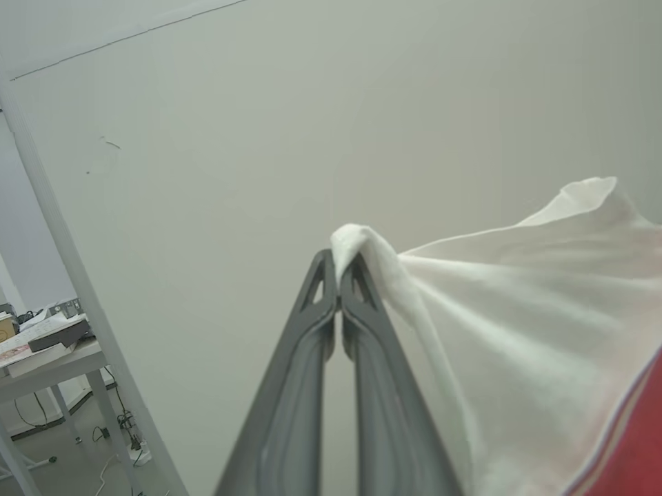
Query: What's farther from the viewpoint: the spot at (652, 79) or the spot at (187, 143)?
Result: The spot at (652, 79)
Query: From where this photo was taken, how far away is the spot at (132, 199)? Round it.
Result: 46cm
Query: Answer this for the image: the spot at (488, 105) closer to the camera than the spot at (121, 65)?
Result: No
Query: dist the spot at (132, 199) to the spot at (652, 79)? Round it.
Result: 84cm
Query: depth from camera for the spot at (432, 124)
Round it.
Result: 50cm
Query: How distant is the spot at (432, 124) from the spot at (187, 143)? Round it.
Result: 36cm
